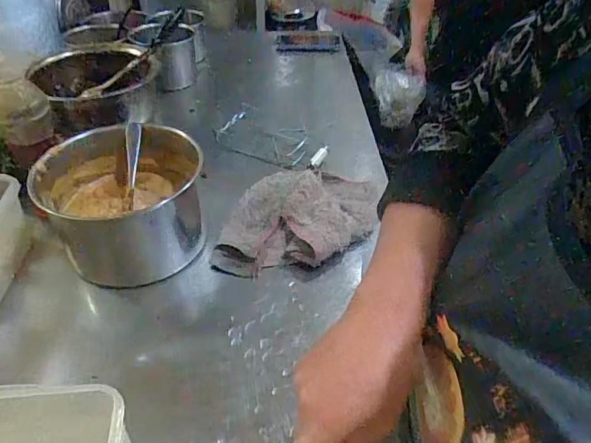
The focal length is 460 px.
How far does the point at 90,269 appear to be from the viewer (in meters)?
0.58

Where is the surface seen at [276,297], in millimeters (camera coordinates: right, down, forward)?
(-22, 91, 553)

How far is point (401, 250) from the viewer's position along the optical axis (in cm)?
32.3

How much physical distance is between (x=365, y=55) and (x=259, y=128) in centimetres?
152.3

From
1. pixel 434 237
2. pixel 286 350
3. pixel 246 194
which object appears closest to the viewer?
pixel 434 237

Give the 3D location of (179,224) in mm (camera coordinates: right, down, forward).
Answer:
(-154, 4, 608)

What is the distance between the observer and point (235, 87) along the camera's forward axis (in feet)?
3.87

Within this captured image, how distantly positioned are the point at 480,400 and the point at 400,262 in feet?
0.33

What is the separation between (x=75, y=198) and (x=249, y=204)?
0.23 m

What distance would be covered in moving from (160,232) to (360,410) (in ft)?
1.35

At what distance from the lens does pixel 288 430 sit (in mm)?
429

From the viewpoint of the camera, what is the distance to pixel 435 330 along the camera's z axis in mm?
290

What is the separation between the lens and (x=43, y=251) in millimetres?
599

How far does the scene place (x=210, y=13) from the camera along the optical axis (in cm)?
111.4

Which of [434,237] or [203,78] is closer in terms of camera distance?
[434,237]

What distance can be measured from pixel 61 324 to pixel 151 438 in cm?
18.9

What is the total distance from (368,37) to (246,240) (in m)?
1.85

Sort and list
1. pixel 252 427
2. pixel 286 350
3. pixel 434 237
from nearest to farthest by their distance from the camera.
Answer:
pixel 434 237 < pixel 252 427 < pixel 286 350

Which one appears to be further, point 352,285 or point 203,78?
point 203,78

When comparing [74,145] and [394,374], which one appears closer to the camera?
[394,374]

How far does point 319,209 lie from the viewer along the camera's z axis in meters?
0.61

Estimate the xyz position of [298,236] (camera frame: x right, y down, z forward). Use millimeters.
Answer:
(3, 19, 592)

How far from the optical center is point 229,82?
3.821ft
